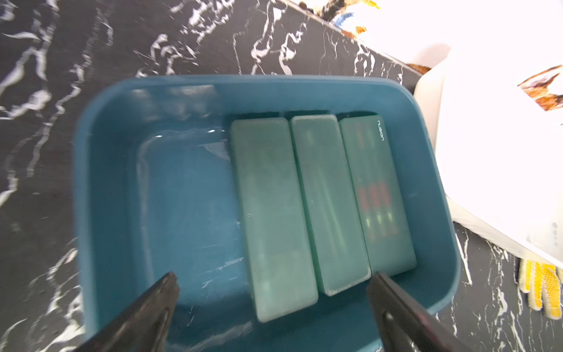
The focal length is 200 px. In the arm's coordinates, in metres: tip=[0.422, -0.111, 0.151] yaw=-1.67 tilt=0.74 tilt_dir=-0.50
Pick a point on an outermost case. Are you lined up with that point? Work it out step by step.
Outermost case: at (377, 195)
Spot straight below the gripper: (235, 244)
Offset right in the image ≈ 0.175 m
Offset up in the image ≈ 0.053 m
Image right, in the arm's axes = (cos(yaw), sin(yaw)) = (cos(-1.67), sin(-1.67)) = (-0.099, -0.995)
Image up, in the arm's axes = (-sin(yaw), cos(yaw)) = (0.995, -0.099)
Move = offset right × image right + offset up × image up = 0.175 × (-0.099, -0.995) + 0.053 × (0.995, -0.099) = (0.035, -0.179) m
Goal = tip + move = (0.422, -0.111) + (0.035, -0.179) = (0.457, -0.290) m
Distance to move = √(0.035² + (-0.179)²) = 0.182 m
Lined up (within 0.02 m)? 0.182 ≥ 0.02, so no
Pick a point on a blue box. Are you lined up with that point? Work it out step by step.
Blue box: at (91, 182)
Spot straight below the gripper: (235, 244)
Offset right in the image ≈ -0.113 m
Offset up in the image ≈ 0.052 m
Image right, in the arm's axes = (cos(yaw), sin(yaw)) = (cos(-1.67), sin(-1.67)) = (-0.099, -0.995)
Image up, in the arm's axes = (-sin(yaw), cos(yaw)) = (0.995, -0.099)
Move = offset right × image right + offset up × image up = -0.113 × (-0.099, -0.995) + 0.052 × (0.995, -0.099) = (0.063, 0.107) m
Goal = tip + move = (0.422, -0.111) + (0.063, 0.107) = (0.485, -0.004) m
Distance to move = √(0.063² + 0.107²) = 0.124 m
Lined up (within 0.02 m)? 0.124 ≥ 0.02, so no
